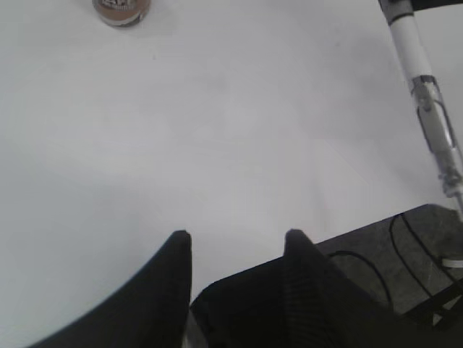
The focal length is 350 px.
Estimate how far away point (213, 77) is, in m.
0.407
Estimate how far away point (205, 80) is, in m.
0.404
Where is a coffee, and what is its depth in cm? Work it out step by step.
Position in the image: (116, 12)
Endpoints: (98, 13), (145, 13)
Apparent size = 145 - 98 = 47 px
Physical size ≈ 4.5 cm
Distance from the camera = focal length × physical size / apparent size = 350 × 4.5 / 47 = 33.5 cm
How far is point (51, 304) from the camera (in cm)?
35.3
